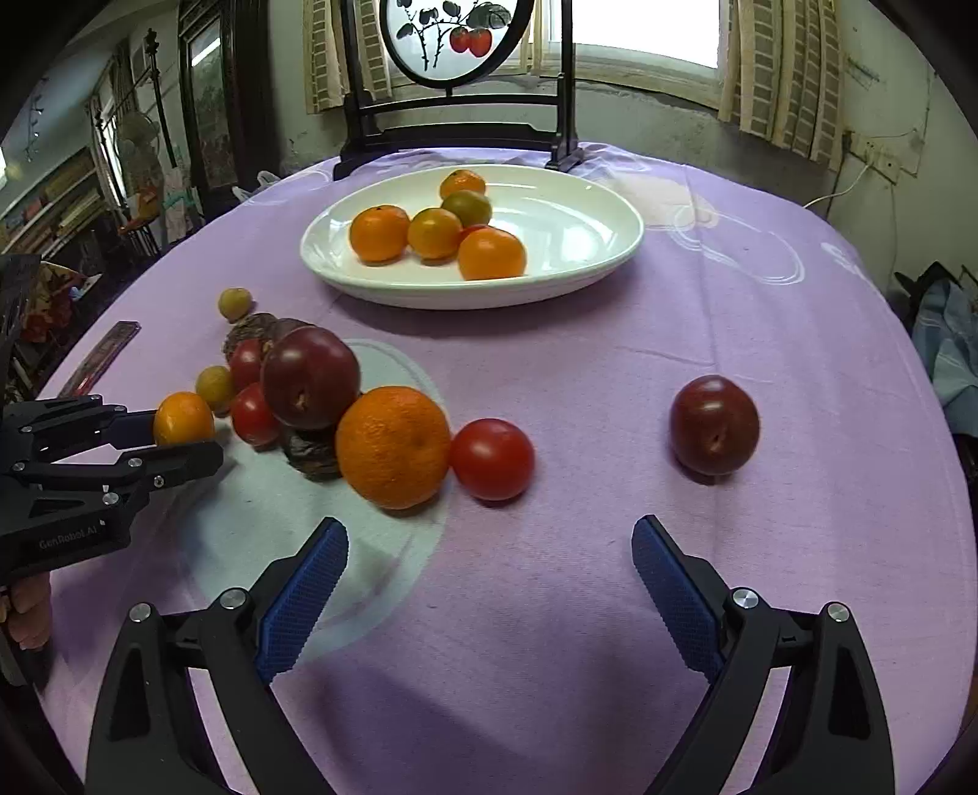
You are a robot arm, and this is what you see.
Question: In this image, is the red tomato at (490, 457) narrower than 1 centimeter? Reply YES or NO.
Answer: NO

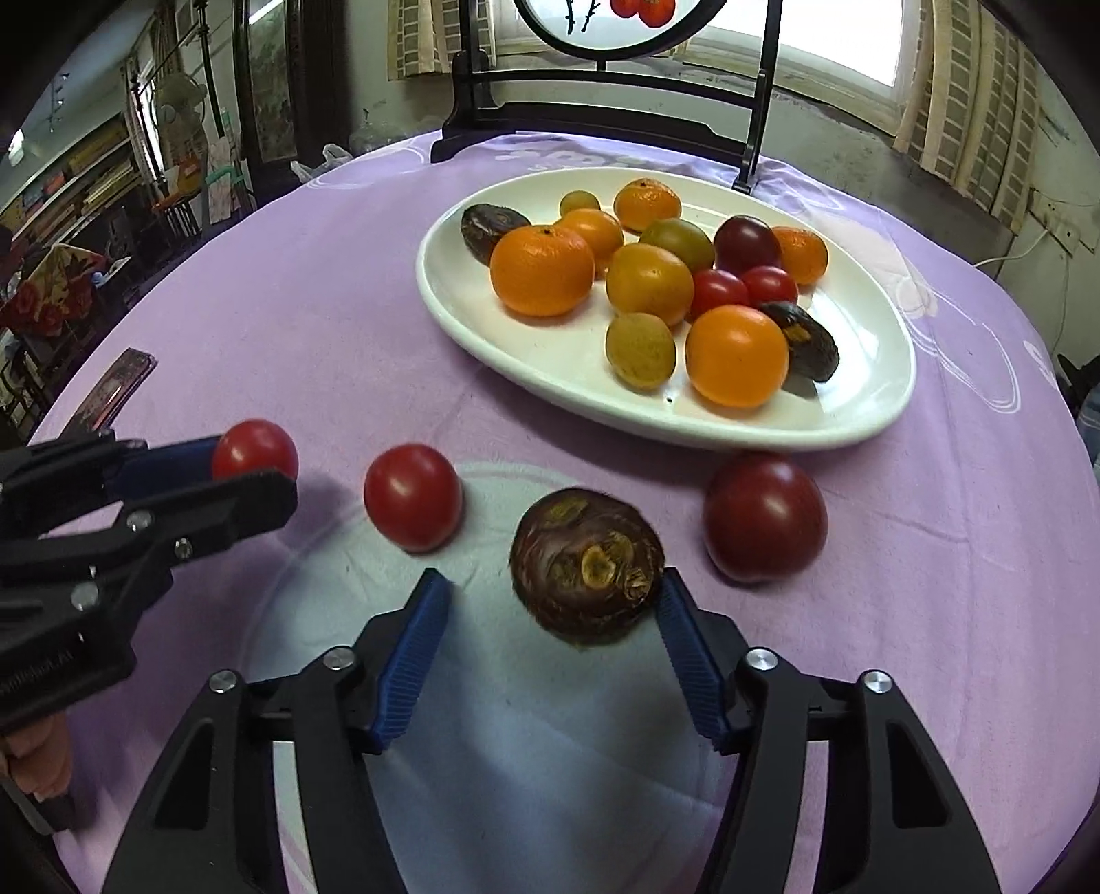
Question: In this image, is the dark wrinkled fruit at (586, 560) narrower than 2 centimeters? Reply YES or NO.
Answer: NO

